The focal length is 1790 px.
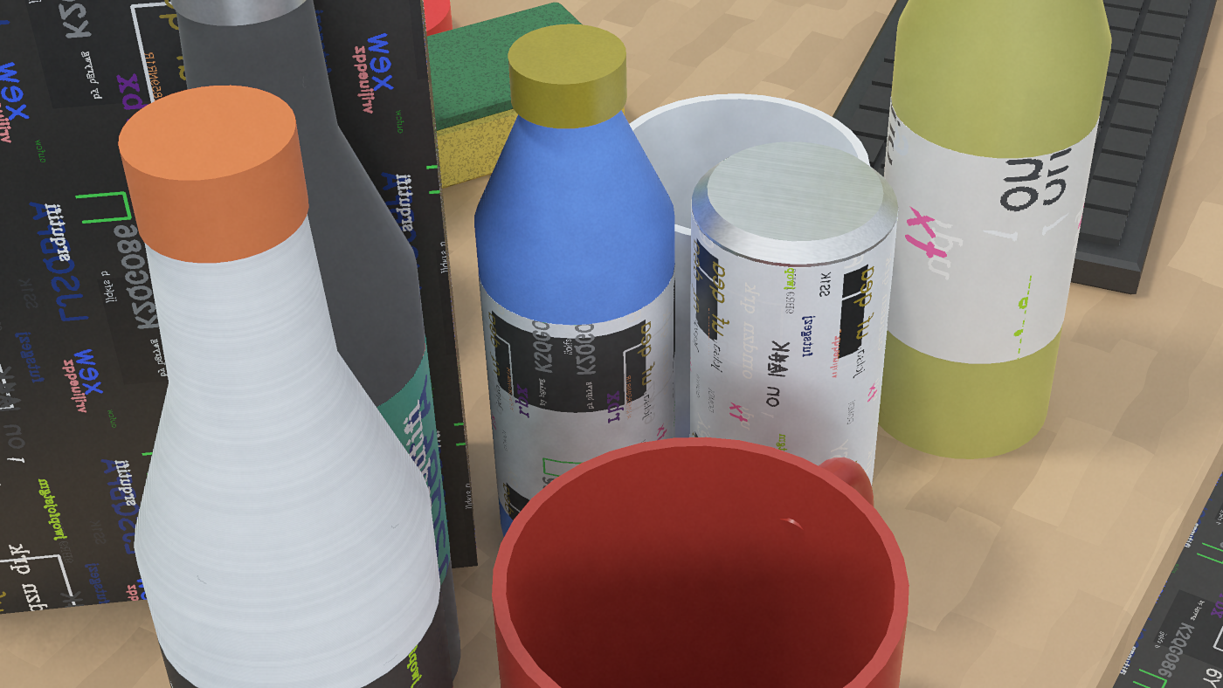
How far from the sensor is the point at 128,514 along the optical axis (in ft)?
1.680

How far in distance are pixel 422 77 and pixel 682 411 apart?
16.8 cm

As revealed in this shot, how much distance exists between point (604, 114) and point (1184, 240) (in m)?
0.301

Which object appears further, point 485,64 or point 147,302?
point 485,64

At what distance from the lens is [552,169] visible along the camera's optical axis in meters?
0.458

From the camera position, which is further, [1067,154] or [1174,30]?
[1174,30]

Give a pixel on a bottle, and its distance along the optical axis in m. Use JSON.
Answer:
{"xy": [266, 429], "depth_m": 0.328}

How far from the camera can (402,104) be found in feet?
1.435

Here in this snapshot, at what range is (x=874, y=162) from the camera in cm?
67.8

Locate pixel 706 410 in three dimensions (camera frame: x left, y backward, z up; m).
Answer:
(-0.026, -0.488, -0.018)

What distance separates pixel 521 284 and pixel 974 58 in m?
0.138

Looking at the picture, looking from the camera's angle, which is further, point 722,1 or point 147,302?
point 722,1

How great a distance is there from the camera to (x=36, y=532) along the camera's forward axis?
0.512 m

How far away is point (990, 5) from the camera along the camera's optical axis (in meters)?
0.481

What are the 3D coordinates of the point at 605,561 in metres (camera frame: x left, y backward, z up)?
(0.001, -0.433, -0.053)

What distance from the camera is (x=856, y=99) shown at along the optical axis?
2.354 feet

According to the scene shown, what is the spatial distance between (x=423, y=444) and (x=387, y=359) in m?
0.036

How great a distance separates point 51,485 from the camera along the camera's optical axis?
1.646 feet
